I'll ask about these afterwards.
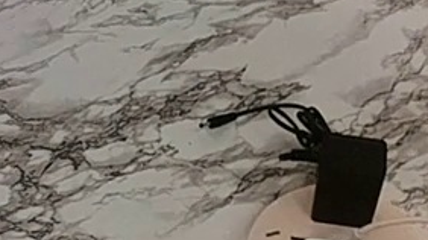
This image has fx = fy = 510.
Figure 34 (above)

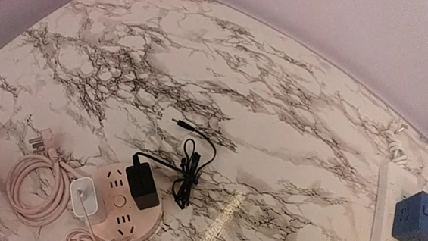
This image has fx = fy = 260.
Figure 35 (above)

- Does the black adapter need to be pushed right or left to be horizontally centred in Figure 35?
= right
